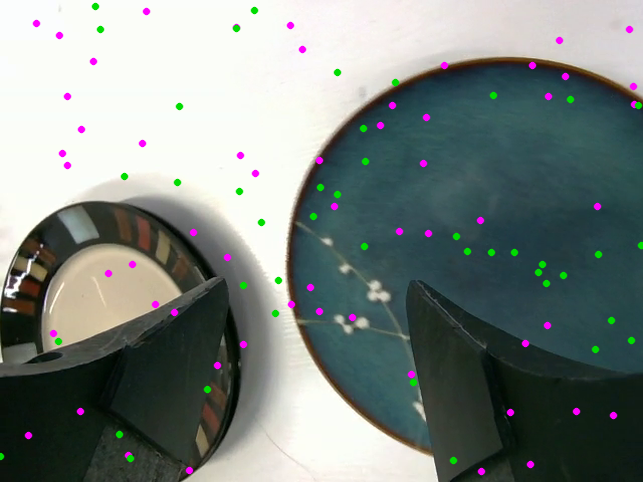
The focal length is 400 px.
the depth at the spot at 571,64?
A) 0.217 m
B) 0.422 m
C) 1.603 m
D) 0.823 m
A
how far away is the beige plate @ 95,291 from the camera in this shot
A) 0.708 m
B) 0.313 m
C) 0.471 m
B
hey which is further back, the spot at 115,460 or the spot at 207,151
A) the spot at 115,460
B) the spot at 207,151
B
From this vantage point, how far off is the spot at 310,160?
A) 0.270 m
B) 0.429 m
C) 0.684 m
A
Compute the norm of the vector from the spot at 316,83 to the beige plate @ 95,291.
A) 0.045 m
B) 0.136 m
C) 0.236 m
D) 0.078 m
C
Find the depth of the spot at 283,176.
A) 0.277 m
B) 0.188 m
A
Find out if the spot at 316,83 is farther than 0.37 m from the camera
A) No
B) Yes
A
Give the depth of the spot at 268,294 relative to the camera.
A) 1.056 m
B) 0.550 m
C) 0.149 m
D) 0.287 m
D
